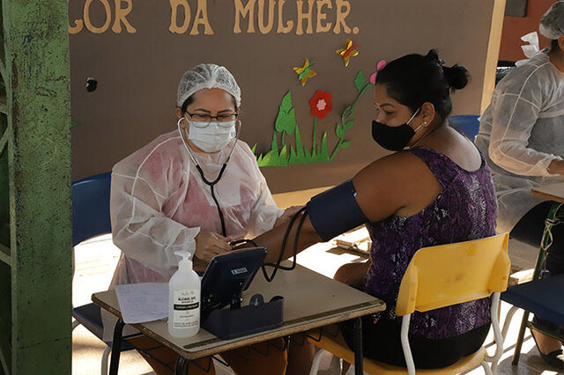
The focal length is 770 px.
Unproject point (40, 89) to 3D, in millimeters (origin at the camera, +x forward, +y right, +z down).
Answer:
(1865, -580, -237)

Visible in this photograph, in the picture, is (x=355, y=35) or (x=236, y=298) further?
(x=355, y=35)

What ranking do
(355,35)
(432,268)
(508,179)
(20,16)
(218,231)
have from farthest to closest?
(355,35), (508,179), (218,231), (432,268), (20,16)

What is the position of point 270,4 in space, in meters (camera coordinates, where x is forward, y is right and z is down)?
(4.99, -0.07, -1.18)

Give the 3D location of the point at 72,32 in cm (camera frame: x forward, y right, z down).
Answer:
(417, -113, -84)

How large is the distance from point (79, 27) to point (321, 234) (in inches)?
93.2

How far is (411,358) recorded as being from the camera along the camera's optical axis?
2295 mm

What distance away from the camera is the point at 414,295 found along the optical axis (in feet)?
7.39

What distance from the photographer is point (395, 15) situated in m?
5.70

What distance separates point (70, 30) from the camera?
13.7 ft

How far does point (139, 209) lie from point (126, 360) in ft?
3.68

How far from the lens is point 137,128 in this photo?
460 cm

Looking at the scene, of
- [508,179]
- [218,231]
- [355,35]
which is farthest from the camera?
[355,35]

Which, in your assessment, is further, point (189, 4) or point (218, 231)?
point (189, 4)

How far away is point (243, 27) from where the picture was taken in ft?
16.1

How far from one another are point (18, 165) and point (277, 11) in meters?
3.40

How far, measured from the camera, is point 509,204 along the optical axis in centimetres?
382

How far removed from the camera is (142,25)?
14.6ft

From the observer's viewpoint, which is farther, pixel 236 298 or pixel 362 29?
pixel 362 29

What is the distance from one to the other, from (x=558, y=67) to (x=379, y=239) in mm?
1939

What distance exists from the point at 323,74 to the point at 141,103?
1.42 meters

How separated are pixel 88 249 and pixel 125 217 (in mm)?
2398

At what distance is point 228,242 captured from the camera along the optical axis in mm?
2596
